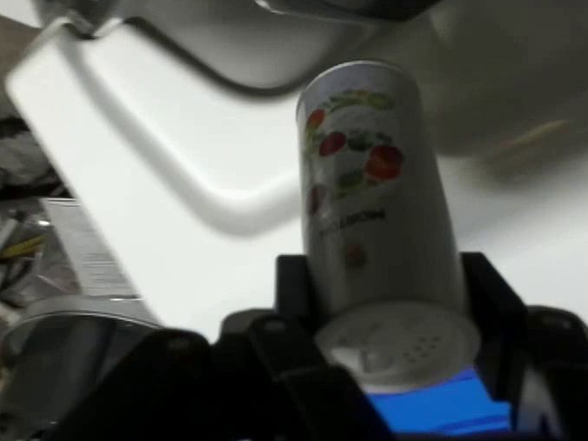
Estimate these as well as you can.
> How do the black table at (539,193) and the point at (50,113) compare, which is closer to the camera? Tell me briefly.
There isn't a black table in this view.
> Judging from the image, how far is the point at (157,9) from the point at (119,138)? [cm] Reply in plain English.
Straight-line distance, the point at (157,9) to the point at (119,138): 8.6 cm.
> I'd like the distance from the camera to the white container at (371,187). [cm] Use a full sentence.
The photo places the white container at (371,187) at a depth of 15.5 cm.
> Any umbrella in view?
no
